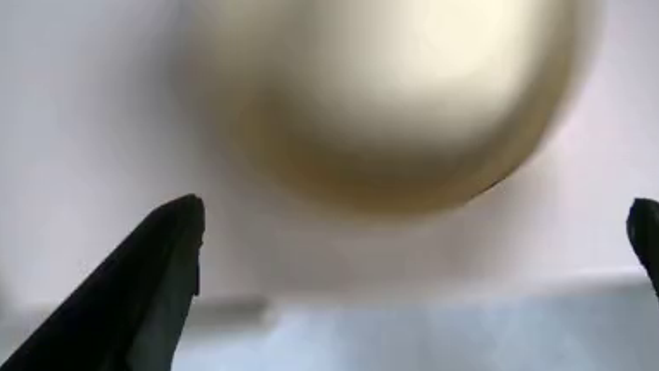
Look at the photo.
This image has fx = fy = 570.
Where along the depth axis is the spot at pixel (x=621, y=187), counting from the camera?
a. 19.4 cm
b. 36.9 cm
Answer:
a
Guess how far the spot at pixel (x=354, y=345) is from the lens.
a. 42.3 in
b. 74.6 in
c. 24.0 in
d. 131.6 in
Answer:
c
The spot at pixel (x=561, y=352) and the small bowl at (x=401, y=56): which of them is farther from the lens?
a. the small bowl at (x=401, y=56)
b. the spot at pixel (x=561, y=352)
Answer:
b
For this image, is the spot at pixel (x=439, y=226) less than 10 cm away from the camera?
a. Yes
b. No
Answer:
b
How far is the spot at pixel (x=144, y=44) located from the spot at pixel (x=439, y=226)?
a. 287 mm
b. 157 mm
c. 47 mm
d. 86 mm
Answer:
b
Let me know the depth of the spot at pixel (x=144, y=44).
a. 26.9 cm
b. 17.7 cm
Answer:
a
